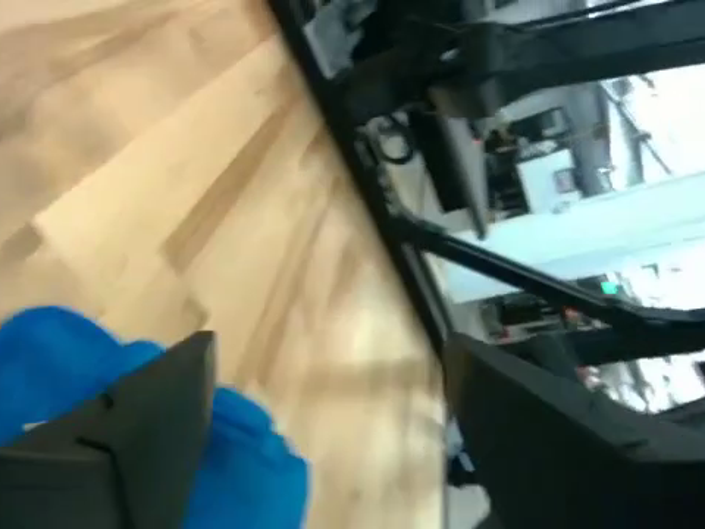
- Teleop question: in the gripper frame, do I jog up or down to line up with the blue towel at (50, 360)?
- down
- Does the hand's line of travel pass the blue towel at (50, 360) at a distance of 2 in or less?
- no
